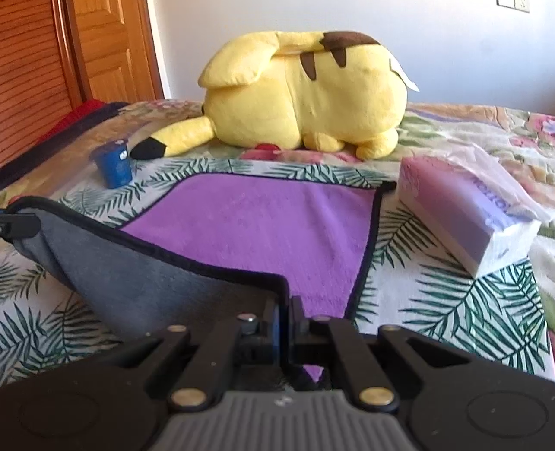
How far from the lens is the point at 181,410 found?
0.052 meters

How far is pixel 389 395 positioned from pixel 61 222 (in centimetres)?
23.1

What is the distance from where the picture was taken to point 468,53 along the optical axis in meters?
1.107

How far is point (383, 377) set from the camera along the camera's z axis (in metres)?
0.061

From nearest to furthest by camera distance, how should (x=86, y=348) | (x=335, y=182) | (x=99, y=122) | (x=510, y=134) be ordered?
(x=86, y=348) → (x=335, y=182) → (x=510, y=134) → (x=99, y=122)

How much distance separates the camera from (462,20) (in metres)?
1.029

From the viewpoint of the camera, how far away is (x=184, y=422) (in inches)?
1.89

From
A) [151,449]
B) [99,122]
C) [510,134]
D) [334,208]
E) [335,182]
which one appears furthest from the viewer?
[99,122]

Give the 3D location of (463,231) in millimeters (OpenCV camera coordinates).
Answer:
(171, 5, 259)

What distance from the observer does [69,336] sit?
24.0cm

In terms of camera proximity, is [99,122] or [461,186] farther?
[99,122]

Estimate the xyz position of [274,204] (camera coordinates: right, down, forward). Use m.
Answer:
(-0.004, -0.026, 0.381)

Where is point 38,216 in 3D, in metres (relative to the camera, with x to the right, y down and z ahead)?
(-0.182, -0.007, 0.194)

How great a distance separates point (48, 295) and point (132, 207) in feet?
0.599

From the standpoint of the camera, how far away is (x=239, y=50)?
51.2 centimetres

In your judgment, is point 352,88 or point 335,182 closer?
point 335,182

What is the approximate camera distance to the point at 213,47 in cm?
157.5

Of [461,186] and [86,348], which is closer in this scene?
[86,348]

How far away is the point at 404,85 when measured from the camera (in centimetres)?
47.6

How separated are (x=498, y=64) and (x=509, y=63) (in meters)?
0.055

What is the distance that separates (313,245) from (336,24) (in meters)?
1.396

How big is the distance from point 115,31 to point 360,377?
1912mm

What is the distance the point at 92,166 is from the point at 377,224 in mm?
586
